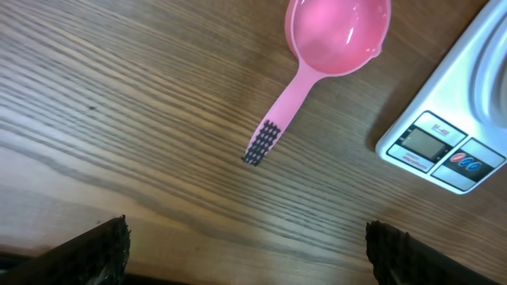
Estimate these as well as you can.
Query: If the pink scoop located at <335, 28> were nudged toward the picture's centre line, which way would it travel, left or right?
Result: left
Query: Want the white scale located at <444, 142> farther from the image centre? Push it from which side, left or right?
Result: left
